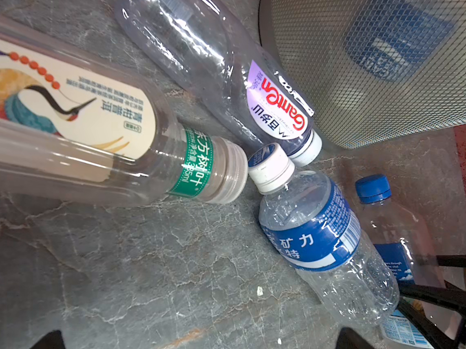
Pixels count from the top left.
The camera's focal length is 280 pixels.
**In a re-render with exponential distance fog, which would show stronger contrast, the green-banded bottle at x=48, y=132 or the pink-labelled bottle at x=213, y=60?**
the green-banded bottle

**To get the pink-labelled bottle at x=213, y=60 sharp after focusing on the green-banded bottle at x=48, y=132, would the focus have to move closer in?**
no

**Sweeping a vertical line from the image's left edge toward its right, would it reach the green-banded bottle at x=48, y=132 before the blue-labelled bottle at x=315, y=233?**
yes

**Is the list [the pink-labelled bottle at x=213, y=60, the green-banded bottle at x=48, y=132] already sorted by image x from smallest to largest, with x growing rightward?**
no

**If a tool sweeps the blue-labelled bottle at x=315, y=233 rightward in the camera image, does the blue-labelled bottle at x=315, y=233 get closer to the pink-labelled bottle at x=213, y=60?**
no

